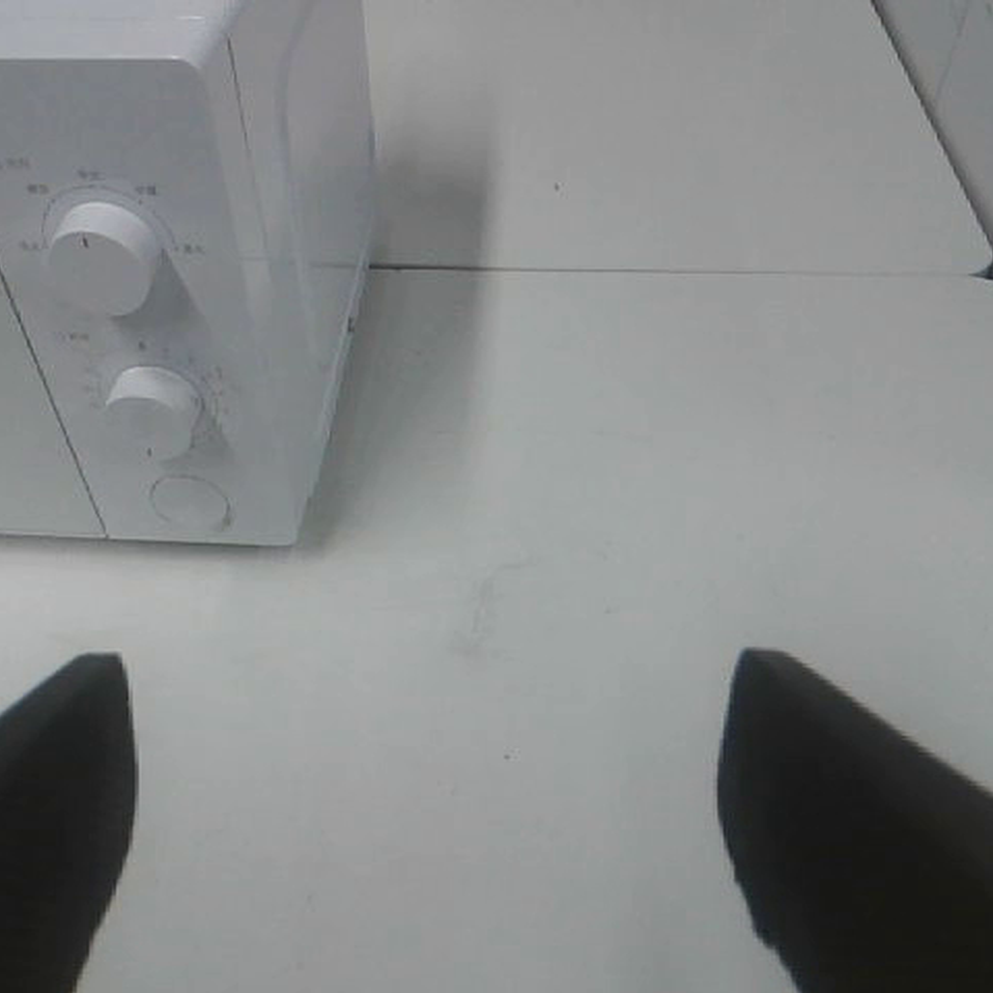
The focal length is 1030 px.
From the middle of the image, which direction, right or left, should a sideways sweep go so that it meets the round button at pixel [104, 253] on its way to the border? Answer in JSON.
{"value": "left"}
Is the strip of image to the left of the round button at pixel [104, 253] narrower than the strip to its right? Answer in JSON.
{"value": "yes"}
